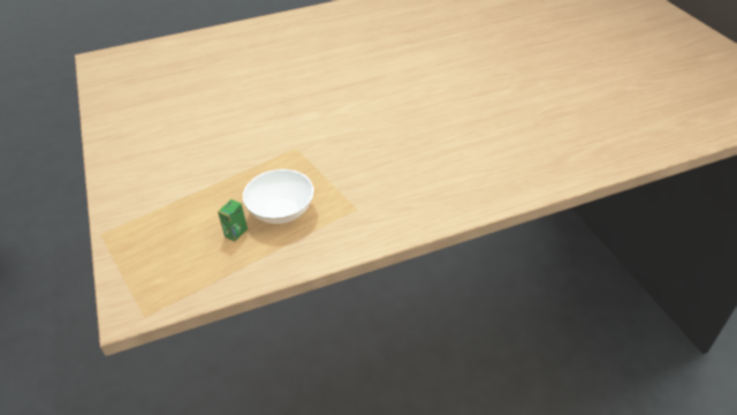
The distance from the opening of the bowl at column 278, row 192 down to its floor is 0.04 meters.
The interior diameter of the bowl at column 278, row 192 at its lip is 0.12 meters.
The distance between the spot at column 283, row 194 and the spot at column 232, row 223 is 0.13 meters.
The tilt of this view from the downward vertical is 46°.
